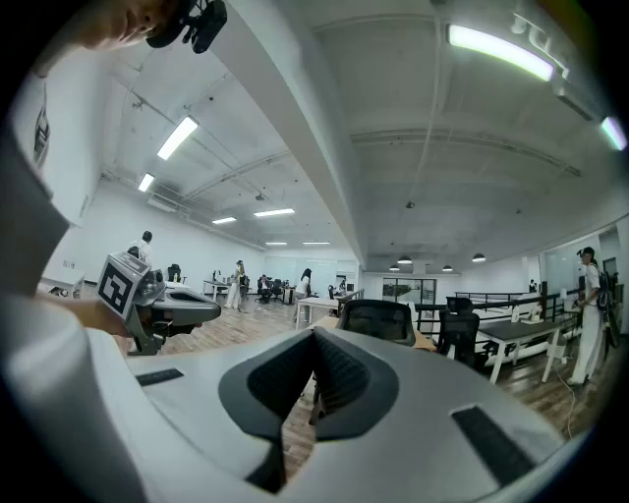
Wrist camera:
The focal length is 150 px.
Query: Compare the depth of point (379, 284) and point (442, 193); which is closer to the camera?
Result: Point (442, 193).
Query: Compare the depth of point (331, 179) and the chair at pixel (377, 321); which is closer to the camera?
Result: The chair at pixel (377, 321).
Query: Compare the depth of point (422, 254) and point (333, 172); which is closer to the camera?
Result: Point (333, 172).
